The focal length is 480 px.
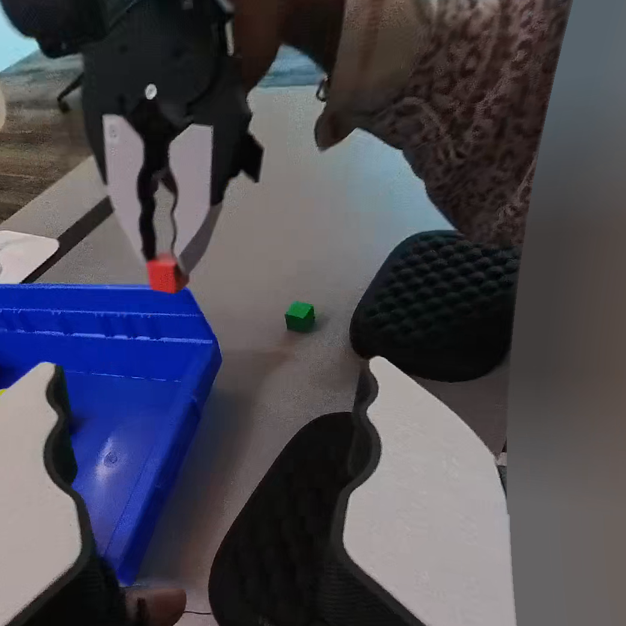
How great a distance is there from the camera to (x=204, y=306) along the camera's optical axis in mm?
516

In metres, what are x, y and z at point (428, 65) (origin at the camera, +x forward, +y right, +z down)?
(0.340, 0.062, -0.142)

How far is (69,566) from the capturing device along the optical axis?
0.195 feet

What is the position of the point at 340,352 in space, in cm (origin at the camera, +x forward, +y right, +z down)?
(44.8, 1.9, 4.0)

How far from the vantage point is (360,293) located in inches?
19.89

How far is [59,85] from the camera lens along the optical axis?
12.640 feet

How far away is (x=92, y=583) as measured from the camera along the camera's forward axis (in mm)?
63

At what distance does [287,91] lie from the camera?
0.940 m

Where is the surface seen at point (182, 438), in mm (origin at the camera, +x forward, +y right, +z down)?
(337, -98, 94)

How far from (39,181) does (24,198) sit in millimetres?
157

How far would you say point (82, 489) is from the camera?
34.9 centimetres

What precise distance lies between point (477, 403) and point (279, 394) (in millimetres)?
151

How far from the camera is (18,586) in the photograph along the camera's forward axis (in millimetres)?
55

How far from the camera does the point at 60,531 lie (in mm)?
65
